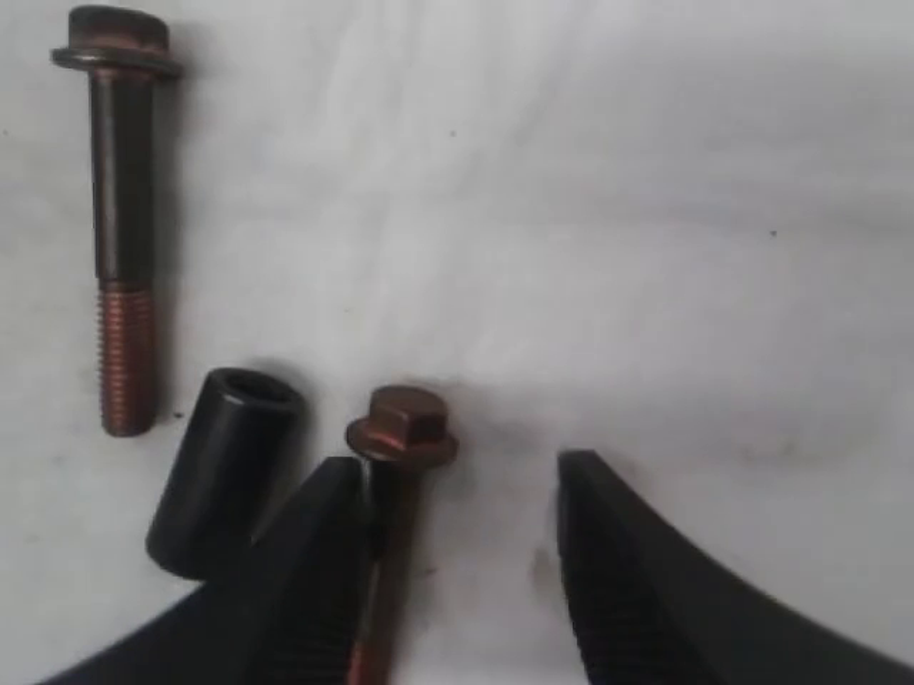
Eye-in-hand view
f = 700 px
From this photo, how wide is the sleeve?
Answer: 17mm
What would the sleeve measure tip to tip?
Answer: 37mm
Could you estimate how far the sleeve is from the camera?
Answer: 121mm
